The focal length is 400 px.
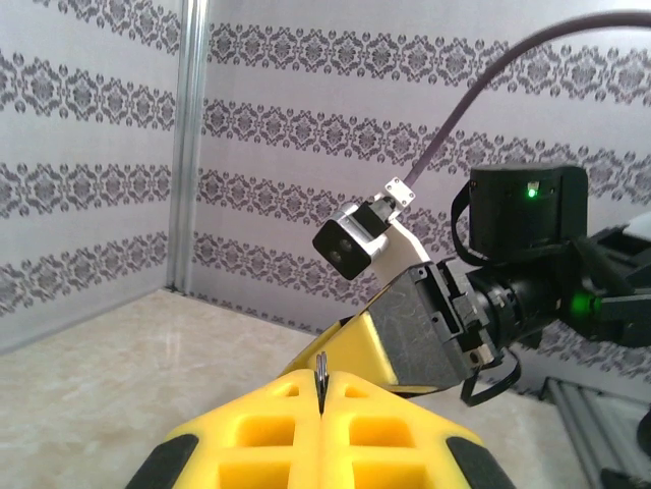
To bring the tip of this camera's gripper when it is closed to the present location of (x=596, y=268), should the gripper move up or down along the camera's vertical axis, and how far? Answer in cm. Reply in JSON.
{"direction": "up", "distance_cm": 2.1}

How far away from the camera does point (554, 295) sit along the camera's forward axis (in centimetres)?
27.5

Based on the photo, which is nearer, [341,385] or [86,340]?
[341,385]

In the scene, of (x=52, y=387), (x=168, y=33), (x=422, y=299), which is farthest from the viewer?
(x=168, y=33)

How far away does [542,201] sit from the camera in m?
0.247

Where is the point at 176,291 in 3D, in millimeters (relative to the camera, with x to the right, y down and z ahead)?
(-303, 94, 853)

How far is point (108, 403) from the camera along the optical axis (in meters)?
0.450

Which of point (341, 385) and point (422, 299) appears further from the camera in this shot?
point (422, 299)

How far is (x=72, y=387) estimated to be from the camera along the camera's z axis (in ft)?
1.536

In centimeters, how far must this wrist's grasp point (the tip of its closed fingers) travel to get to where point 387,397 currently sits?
2.1

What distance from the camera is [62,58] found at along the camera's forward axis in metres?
0.539

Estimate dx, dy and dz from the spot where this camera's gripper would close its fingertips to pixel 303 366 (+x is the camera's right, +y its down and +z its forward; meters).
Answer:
(-0.010, 0.040, 0.157)

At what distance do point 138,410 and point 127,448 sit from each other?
0.194ft

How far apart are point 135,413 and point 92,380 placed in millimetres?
87

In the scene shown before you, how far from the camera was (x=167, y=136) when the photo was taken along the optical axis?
0.760 m

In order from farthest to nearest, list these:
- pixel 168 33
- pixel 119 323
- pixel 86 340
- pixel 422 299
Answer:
1. pixel 168 33
2. pixel 119 323
3. pixel 86 340
4. pixel 422 299

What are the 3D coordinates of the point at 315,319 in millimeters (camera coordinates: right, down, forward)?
(-6, 140, 788)

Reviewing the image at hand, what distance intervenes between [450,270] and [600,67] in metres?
0.547

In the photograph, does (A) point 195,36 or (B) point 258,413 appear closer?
(B) point 258,413

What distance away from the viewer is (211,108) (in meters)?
0.775

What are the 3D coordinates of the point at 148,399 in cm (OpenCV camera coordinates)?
(-20.1, 17.9, 46.8)

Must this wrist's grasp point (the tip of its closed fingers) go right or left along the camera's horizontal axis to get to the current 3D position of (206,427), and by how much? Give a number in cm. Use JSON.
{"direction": "left", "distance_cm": 2.0}

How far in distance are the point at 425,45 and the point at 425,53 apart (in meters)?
0.012

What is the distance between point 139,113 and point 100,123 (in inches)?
3.30

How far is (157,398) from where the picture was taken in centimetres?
47.2

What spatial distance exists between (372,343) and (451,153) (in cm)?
54.3

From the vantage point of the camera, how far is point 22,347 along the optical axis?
0.528 m
